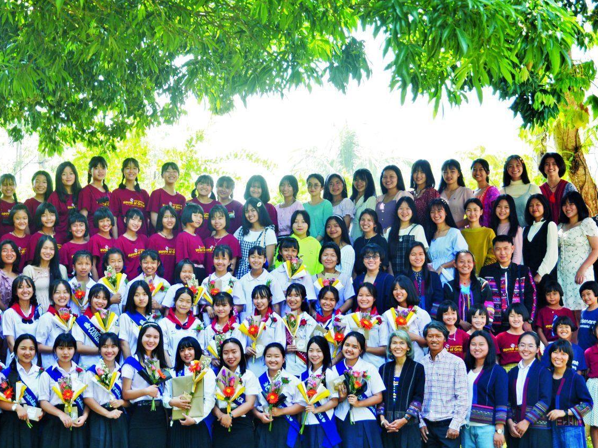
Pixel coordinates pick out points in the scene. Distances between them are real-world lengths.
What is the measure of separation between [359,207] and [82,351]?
326 centimetres

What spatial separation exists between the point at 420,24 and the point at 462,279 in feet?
10.1

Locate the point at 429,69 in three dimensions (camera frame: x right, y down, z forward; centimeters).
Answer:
(87, -104, 637)

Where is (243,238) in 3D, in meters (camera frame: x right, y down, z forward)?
(-0.54, 0.14, 8.89)

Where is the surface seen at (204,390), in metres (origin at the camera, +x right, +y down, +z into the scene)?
(-0.76, 1.34, 7.43)

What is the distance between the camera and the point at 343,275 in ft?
27.9

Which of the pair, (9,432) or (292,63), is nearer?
(9,432)

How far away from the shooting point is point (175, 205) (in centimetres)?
936

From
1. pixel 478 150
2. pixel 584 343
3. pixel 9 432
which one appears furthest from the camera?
pixel 478 150

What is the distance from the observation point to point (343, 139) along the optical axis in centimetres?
4414

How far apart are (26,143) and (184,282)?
79.8 ft

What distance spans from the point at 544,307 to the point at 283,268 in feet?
7.85

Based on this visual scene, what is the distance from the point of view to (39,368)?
290 inches

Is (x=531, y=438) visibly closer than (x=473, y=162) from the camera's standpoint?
Yes

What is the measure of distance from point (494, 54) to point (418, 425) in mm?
3207

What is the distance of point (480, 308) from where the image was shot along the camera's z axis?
7.87m

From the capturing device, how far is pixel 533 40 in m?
6.23

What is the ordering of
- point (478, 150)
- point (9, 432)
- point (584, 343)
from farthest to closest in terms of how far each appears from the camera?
point (478, 150), point (584, 343), point (9, 432)

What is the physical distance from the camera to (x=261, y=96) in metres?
10.2

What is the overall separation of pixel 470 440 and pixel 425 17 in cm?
355

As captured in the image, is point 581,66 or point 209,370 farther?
point 581,66

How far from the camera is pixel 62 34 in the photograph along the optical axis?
8102 mm

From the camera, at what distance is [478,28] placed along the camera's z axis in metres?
5.67
